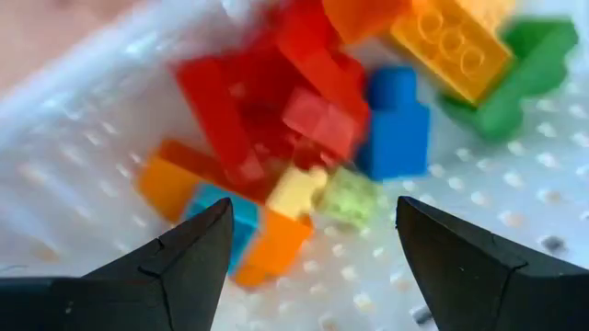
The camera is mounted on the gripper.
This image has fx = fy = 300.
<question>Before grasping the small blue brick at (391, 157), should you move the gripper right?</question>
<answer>yes</answer>
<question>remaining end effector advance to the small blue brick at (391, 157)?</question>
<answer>Around 5.5 centimeters to go.</answer>
